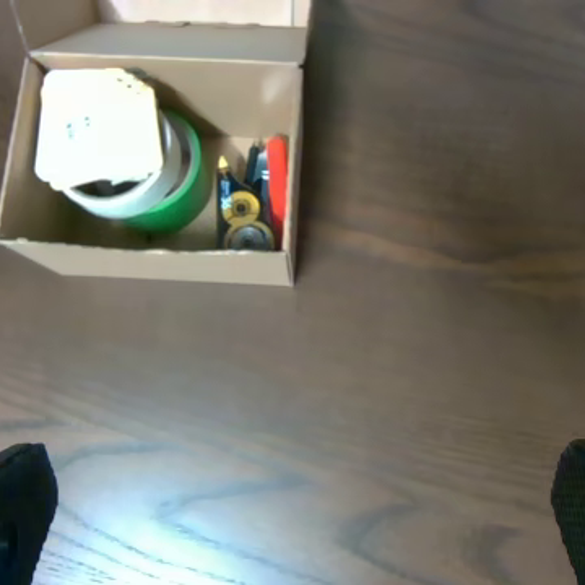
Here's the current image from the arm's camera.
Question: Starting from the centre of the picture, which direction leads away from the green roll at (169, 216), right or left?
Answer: right

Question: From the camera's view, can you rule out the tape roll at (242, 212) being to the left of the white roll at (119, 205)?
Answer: yes

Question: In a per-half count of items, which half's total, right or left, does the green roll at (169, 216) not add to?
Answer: right

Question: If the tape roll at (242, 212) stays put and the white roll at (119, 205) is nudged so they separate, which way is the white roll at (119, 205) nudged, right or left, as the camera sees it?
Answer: left

